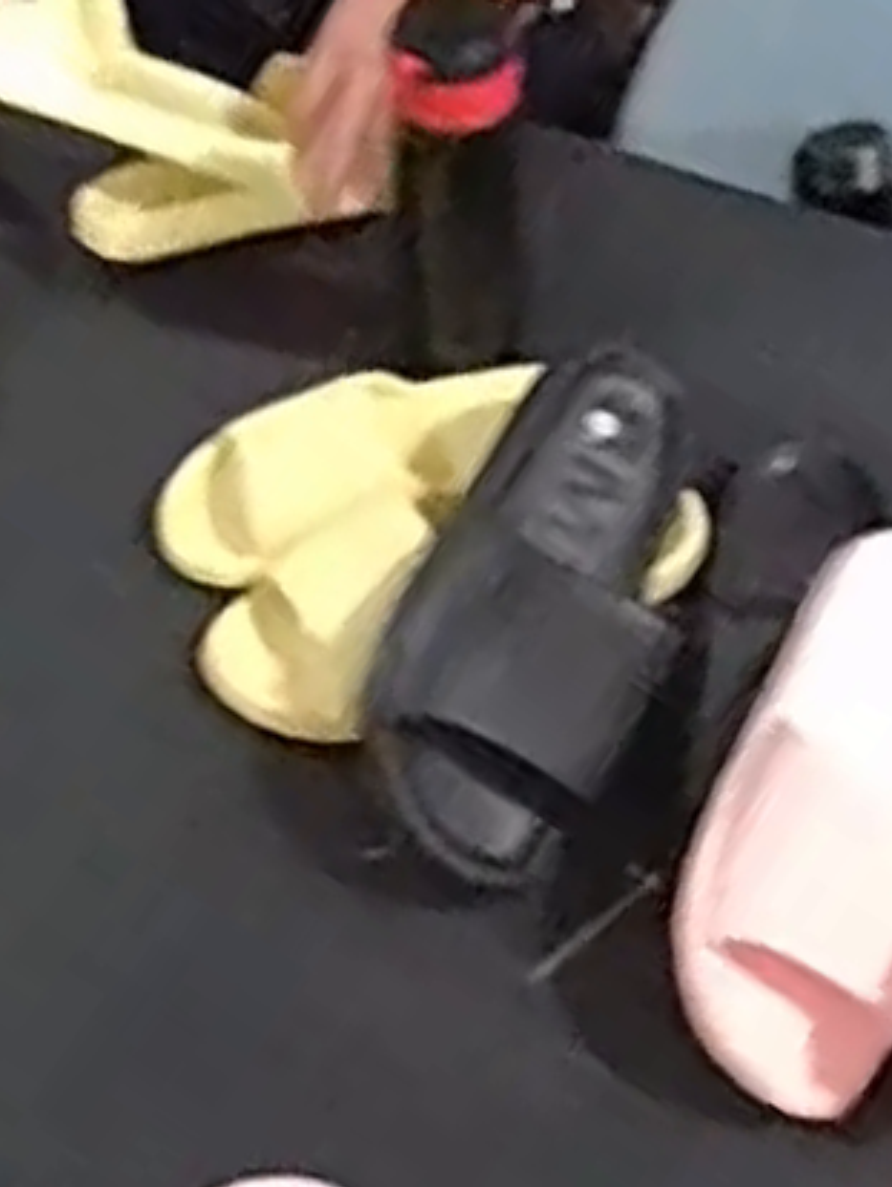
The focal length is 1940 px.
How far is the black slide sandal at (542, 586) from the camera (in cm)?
86.5
